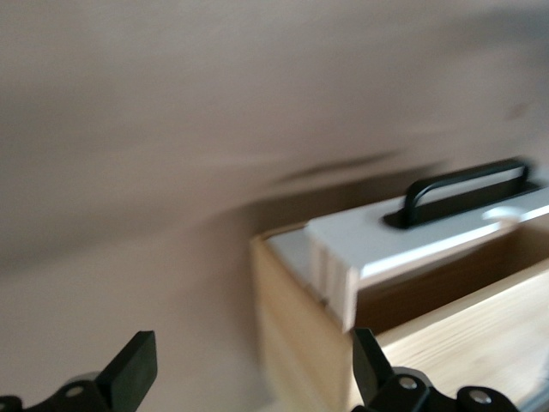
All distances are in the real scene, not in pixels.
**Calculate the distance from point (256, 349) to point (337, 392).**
Approximately 24.7 cm

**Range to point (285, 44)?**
Approximately 33.5 cm

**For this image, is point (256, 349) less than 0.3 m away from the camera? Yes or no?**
No

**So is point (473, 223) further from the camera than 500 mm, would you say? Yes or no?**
No

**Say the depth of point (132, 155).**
Approximately 31.2 cm

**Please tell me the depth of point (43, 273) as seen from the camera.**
Approximately 31.9 cm

